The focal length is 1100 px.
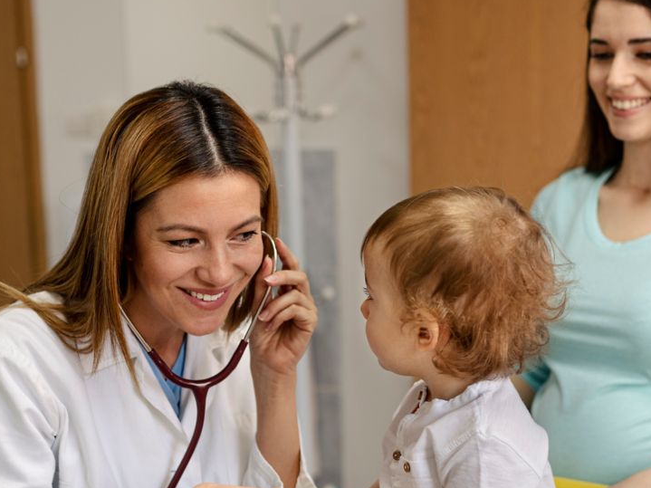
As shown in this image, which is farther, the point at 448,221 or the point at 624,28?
the point at 624,28

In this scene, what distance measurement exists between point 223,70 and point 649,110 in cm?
210

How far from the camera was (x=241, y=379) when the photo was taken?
157cm

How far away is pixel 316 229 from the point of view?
3.37 metres

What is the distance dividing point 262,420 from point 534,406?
44cm

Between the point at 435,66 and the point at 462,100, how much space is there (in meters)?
0.12

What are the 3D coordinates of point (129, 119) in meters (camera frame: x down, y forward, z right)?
(-0.15, 1.31, -0.23)

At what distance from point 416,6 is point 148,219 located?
1.68 metres

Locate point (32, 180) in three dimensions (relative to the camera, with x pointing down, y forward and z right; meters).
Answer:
(-0.23, 4.06, -1.07)

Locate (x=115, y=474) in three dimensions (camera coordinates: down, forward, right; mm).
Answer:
(287, 1375, -261)

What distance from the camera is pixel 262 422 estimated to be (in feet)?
4.86

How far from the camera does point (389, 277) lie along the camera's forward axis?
1.12 m

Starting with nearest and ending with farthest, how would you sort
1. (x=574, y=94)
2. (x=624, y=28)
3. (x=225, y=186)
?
1. (x=225, y=186)
2. (x=624, y=28)
3. (x=574, y=94)

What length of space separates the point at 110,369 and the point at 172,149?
304mm

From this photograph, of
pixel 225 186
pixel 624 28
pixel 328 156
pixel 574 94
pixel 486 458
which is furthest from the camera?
pixel 328 156

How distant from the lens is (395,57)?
3.11m

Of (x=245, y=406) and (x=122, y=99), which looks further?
(x=122, y=99)

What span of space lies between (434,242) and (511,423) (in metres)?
0.21

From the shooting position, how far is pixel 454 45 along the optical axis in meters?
2.78

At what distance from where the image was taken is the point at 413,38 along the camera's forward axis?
9.33ft

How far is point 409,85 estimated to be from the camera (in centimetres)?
287

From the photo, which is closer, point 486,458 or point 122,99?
point 486,458

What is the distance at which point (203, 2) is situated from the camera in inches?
137
